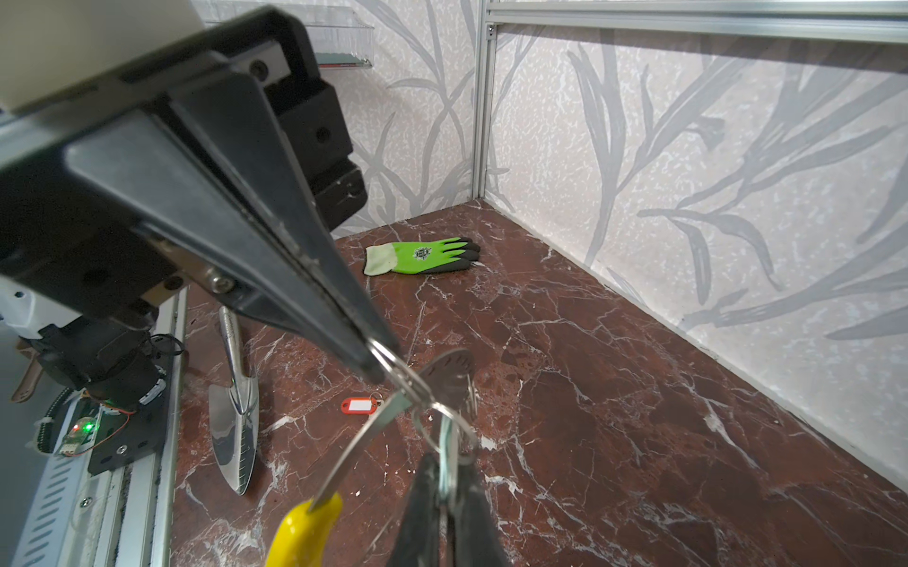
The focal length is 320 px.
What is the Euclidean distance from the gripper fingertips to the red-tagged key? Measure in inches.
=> The gap is 14.7 inches.
